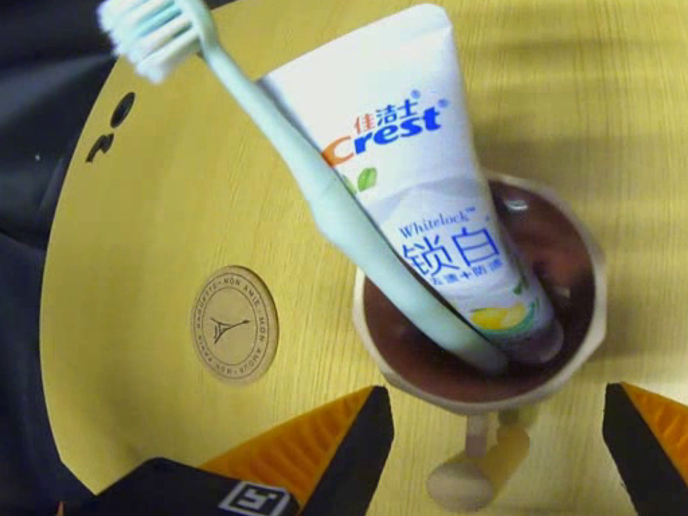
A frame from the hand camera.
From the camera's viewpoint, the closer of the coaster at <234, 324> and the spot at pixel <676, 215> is the spot at pixel <676, 215>.
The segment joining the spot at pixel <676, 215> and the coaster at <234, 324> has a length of 288 millimetres.
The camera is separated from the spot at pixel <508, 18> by 231 millimetres.
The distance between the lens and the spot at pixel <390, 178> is 103 millimetres.
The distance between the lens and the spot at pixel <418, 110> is 92 millimetres.
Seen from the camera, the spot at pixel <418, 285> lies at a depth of 123 millimetres.
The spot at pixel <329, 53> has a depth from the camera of 90 millimetres.
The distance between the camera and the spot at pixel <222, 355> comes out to 308 millimetres.
